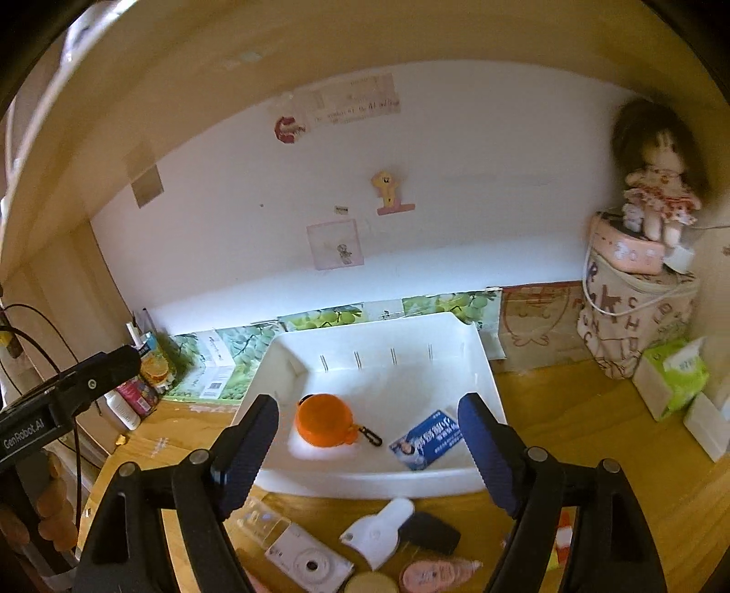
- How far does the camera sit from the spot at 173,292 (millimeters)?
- 463mm
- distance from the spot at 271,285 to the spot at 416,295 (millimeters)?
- 233mm
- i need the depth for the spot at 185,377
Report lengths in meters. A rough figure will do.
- 0.56m
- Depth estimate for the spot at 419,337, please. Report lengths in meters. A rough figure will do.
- 0.43m
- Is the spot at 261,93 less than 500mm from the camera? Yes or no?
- yes
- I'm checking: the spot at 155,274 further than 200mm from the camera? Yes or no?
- yes
